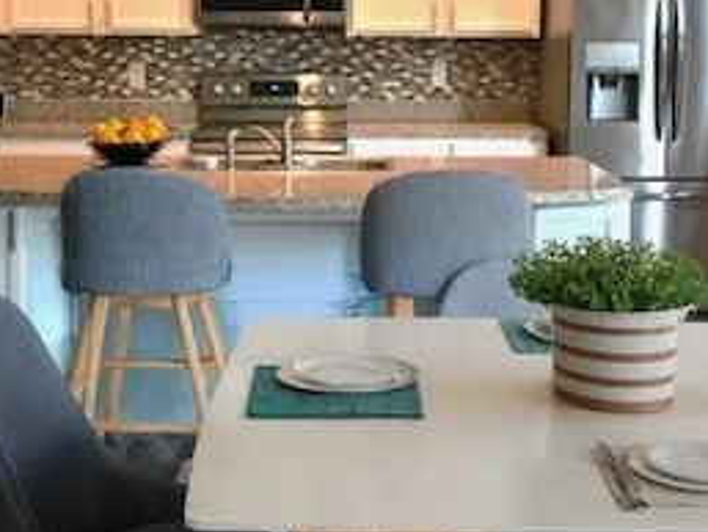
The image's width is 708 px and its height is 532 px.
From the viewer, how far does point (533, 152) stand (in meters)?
5.66

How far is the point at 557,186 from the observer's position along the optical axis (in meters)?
3.65

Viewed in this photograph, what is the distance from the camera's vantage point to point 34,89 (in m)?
6.20

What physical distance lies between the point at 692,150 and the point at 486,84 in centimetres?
124

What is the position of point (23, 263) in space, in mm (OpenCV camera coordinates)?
(-975, -10, 3725)

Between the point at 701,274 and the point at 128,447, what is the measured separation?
2.59 m

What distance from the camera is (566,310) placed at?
1824 mm

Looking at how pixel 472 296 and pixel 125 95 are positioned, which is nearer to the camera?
pixel 472 296

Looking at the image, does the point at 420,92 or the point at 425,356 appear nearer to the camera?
the point at 425,356

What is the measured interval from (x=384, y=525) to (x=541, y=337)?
854 millimetres

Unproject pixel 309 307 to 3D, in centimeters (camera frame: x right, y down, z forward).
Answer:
(-13, 12, 380)

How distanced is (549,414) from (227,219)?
5.68 feet

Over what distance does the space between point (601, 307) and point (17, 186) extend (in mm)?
2222

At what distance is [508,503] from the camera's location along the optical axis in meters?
1.50

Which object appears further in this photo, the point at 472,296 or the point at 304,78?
the point at 304,78

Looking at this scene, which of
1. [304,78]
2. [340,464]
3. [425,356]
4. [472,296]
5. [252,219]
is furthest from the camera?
[304,78]

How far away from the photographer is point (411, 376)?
6.47ft

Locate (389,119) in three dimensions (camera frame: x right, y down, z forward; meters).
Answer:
(0.18, -0.73, 6.27)

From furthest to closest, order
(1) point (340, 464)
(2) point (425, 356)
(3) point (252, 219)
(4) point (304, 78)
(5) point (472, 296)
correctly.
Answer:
(4) point (304, 78)
(3) point (252, 219)
(5) point (472, 296)
(2) point (425, 356)
(1) point (340, 464)

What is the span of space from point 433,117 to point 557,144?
2.87 feet

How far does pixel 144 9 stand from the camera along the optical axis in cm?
584

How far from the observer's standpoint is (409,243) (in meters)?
3.21

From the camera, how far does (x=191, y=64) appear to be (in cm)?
620
